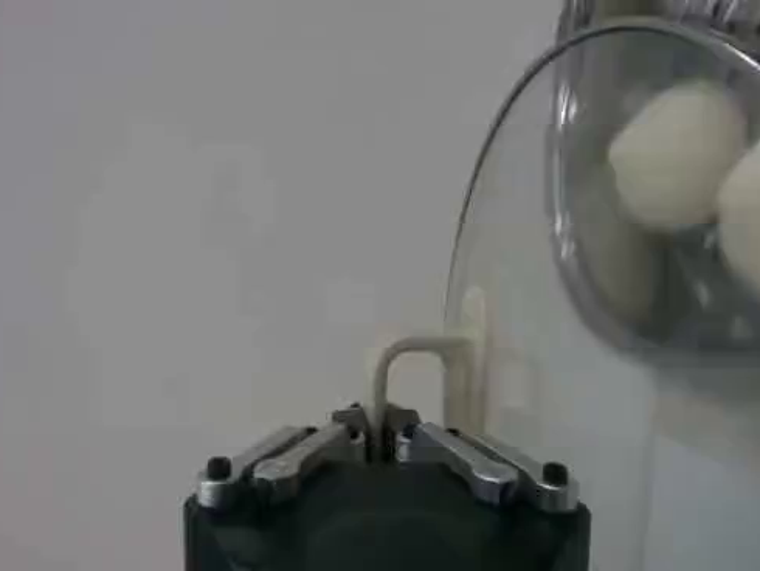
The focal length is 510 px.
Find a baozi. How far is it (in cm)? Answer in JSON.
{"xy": [675, 148], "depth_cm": 25.2}
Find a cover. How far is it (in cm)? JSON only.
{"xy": [535, 419], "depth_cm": 54.7}
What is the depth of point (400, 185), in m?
0.543
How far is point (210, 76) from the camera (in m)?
0.524
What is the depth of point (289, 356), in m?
0.557
